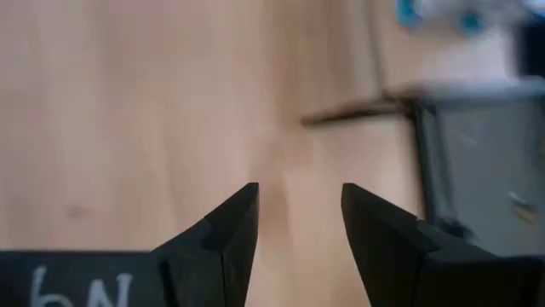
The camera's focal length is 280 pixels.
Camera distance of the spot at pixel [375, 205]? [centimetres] Looks like 8.9cm.
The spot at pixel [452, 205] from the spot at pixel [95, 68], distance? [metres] It comes to 0.545m.
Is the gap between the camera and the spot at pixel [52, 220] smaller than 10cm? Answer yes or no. no
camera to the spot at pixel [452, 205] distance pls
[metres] The spot at pixel [452, 205] sits about 0.460m away.
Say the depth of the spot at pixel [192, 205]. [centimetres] Depth: 31.2cm.
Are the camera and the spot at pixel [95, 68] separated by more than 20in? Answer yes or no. no
